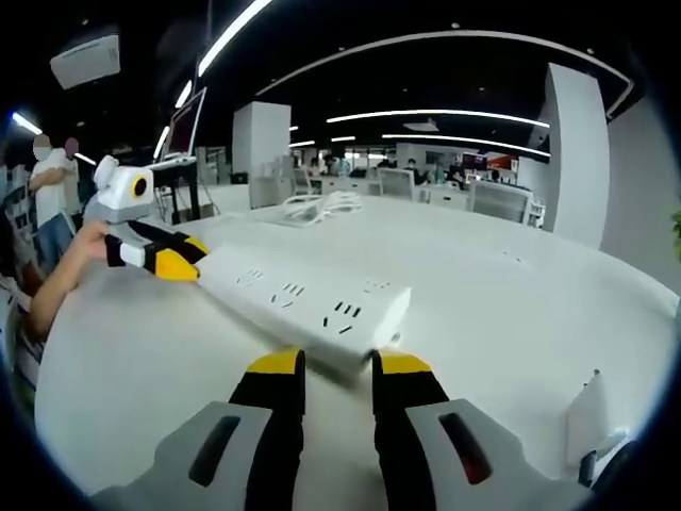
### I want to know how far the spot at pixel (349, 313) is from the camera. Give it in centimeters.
~14.2 centimetres.

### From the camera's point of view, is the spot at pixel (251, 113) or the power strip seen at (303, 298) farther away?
The spot at pixel (251, 113).

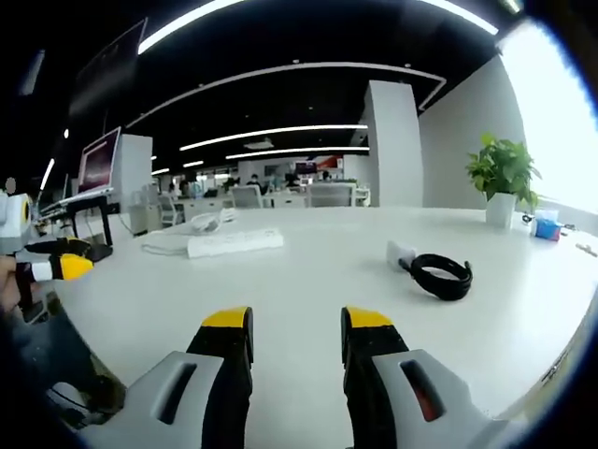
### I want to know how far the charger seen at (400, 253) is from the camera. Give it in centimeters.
~26.5 centimetres.

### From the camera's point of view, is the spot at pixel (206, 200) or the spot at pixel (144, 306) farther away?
The spot at pixel (206, 200).

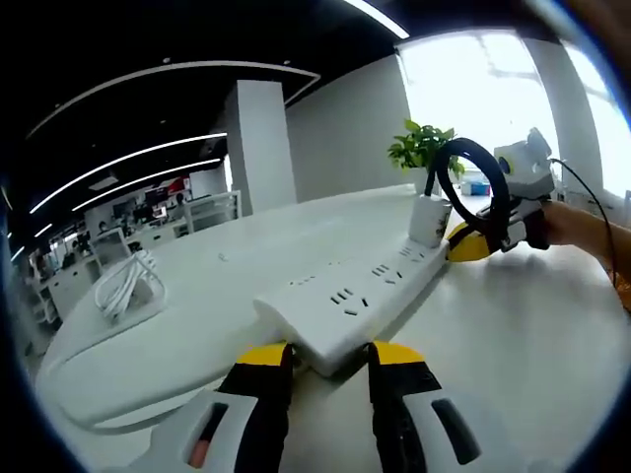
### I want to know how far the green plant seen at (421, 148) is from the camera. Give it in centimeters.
~74.5 centimetres.

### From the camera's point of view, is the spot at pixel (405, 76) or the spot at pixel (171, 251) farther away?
The spot at pixel (405, 76).

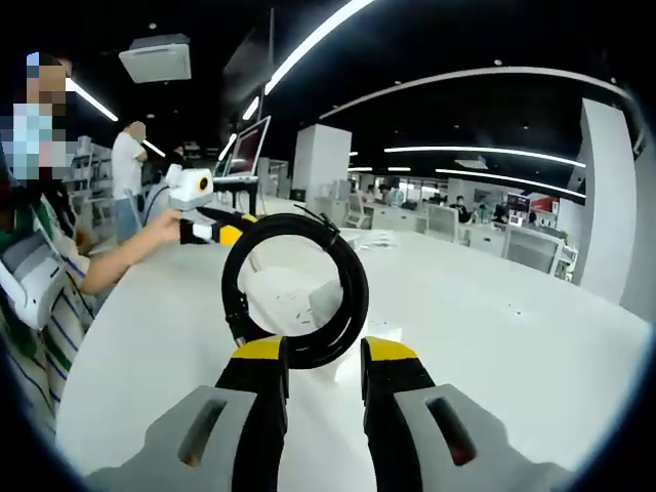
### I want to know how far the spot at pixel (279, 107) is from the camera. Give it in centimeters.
~400.2 centimetres.

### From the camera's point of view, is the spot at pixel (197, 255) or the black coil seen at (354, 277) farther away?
The spot at pixel (197, 255).

